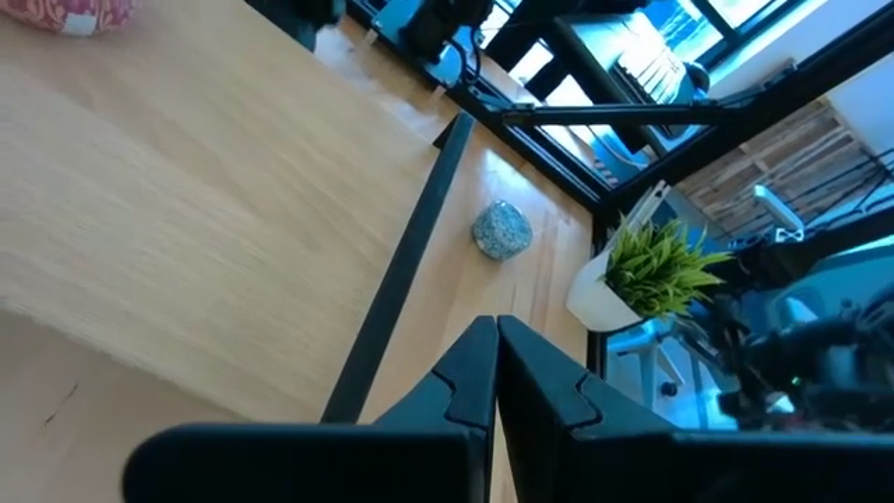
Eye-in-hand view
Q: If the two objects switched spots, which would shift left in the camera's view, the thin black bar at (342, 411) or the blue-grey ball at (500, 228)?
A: the blue-grey ball
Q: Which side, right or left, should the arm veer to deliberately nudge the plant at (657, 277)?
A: right
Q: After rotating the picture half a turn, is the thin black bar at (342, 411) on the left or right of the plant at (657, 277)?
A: right
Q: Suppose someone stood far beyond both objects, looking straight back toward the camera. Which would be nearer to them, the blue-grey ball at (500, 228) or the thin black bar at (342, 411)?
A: the blue-grey ball
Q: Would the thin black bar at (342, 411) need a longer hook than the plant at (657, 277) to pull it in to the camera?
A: no
